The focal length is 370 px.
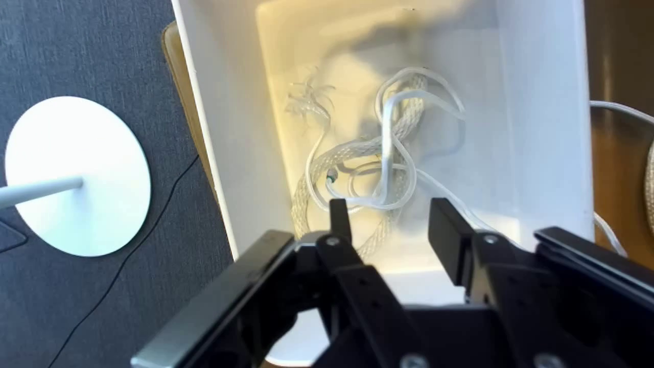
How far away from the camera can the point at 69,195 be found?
53.76 inches

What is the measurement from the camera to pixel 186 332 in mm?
86

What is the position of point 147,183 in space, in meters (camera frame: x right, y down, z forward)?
(-0.626, -0.004, 1.310)

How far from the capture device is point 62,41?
4.057ft

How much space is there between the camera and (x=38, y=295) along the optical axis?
1.508 meters

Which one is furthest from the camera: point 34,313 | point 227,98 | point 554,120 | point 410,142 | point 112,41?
point 34,313

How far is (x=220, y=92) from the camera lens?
0.353 meters

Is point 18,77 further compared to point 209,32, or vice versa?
point 18,77

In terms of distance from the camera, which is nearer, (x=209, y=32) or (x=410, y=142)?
(x=209, y=32)

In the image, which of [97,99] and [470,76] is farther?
[97,99]

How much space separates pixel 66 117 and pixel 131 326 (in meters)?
0.817

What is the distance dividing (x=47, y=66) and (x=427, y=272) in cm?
142.9

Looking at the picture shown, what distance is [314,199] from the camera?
47.1 cm

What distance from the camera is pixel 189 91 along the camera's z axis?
45.0 cm

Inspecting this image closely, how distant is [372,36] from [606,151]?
28.7cm

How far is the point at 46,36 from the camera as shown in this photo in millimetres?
1240

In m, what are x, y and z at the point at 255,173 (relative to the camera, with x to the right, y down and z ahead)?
(-0.077, -0.013, 0.404)

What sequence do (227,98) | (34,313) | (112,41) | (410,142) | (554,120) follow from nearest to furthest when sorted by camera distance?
(554,120) → (227,98) → (410,142) → (112,41) → (34,313)

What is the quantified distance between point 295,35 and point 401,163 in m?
0.196

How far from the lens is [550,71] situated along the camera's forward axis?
0.301m

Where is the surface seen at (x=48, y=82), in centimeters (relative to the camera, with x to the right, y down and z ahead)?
(-95.0, -35.2, 128.3)

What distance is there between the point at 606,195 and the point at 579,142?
210mm

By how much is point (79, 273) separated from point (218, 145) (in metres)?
1.456
